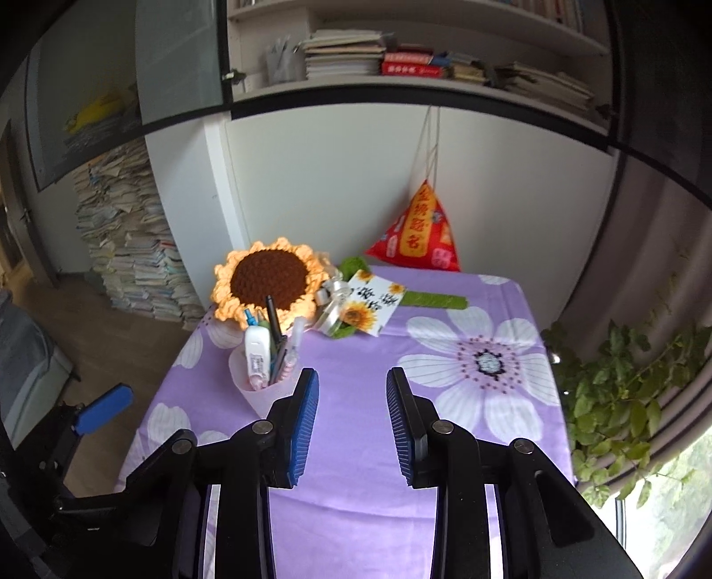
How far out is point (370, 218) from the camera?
0.683 meters

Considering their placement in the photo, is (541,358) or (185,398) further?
(541,358)

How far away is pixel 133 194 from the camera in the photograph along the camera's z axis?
0.723 m

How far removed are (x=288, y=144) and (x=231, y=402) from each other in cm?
57.5

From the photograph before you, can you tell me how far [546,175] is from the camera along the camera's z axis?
507 mm

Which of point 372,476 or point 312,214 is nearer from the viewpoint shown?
point 372,476

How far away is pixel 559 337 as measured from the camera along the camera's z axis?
56.2cm

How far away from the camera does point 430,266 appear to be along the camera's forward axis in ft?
1.799

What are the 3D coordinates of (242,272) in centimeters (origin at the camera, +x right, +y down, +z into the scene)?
(-17.7, -5.0, 41.3)

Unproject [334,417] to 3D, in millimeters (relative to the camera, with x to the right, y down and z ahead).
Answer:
(-23, 137, 313)

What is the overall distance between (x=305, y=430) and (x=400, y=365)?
293mm

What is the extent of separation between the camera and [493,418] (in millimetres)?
294

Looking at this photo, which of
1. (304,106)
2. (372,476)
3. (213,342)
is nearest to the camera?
(372,476)

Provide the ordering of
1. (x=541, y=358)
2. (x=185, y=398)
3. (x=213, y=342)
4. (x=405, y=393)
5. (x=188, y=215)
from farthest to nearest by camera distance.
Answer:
(x=188, y=215) → (x=213, y=342) → (x=541, y=358) → (x=185, y=398) → (x=405, y=393)

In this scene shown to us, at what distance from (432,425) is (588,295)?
95.4 cm

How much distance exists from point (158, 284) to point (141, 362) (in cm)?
37.9

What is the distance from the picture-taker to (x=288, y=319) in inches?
15.47

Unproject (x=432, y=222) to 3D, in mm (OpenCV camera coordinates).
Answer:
(165, -171, 541)

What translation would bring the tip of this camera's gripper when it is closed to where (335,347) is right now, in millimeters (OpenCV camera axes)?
(-27, 26, 263)

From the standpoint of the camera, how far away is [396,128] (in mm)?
519

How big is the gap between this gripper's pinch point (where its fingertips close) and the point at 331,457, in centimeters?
20.0

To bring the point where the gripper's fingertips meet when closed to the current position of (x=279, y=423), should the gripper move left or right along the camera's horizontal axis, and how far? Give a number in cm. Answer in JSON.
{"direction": "left", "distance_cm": 2.6}

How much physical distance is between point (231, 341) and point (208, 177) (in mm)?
460

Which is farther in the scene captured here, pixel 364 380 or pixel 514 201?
pixel 514 201

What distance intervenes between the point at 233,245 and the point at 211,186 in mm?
191

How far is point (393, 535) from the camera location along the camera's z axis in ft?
0.666

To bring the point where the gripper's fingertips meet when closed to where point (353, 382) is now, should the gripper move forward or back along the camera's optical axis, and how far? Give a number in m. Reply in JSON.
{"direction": "forward", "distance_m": 0.220}
